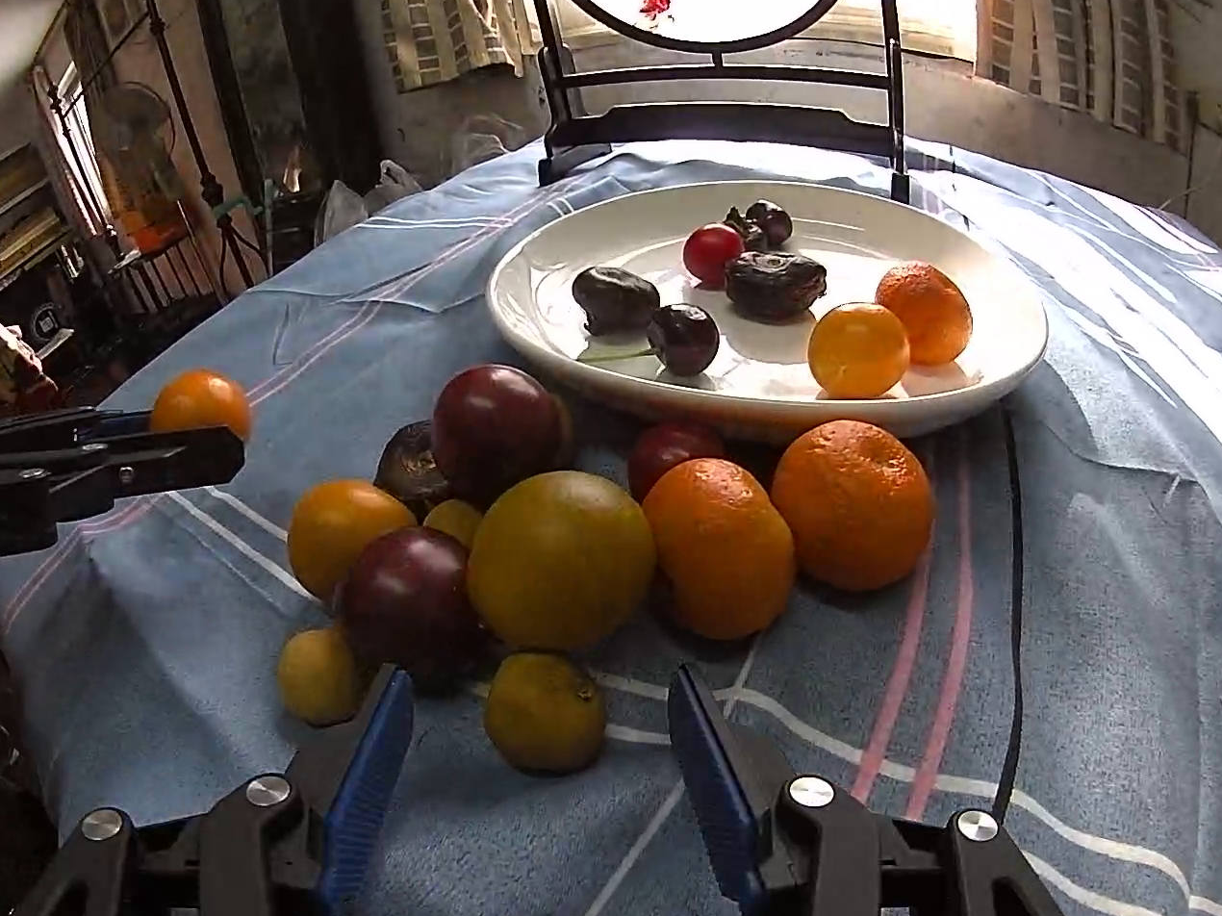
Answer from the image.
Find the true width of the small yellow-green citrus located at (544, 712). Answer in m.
0.027
